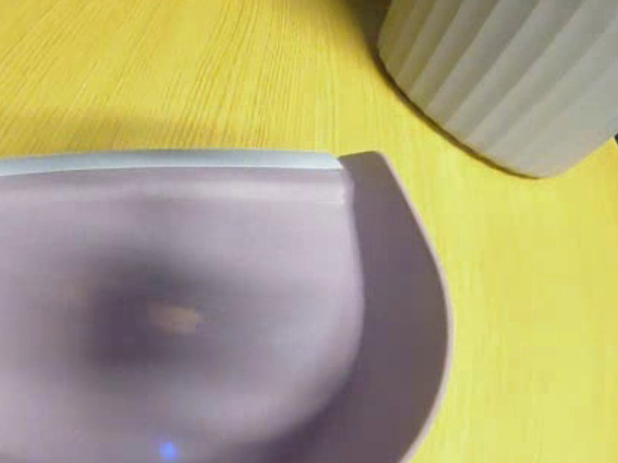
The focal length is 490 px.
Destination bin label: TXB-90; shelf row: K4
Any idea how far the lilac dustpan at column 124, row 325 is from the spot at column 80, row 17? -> 25.1 cm
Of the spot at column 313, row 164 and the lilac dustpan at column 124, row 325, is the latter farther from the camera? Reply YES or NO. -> NO
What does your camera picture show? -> It shows a pale purple, dustpan-like object and part of a ribbed, whitish container on a yellow wood-grain surface.
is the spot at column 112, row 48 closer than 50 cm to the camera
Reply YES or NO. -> YES
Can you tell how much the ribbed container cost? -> No, I can't tell its price.
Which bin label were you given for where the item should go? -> The destination bin label is TXB-90.
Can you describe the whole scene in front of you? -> I see a yellow surface with a wood-grain look. A smooth, pale purple object shaped like a dustpan, with a light strip along one edge, fills much of the lower left. Part of a whitish, ribbed, rounded container stands at the upper right.
